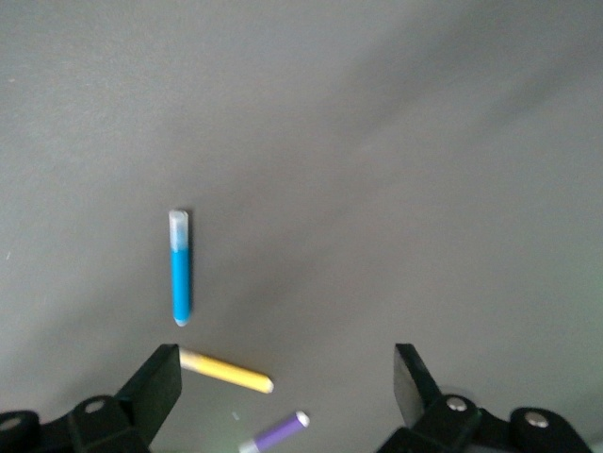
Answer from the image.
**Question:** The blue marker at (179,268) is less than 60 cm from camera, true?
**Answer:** Yes.

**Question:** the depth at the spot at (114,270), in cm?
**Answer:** Around 34.7 cm.

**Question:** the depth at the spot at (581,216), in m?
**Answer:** Around 0.354 m.

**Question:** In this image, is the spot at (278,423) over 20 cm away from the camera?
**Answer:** Yes.

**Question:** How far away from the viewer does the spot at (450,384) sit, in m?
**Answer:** Around 0.496 m.

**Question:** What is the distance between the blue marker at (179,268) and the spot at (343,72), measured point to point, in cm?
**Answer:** Around 22.1 cm.

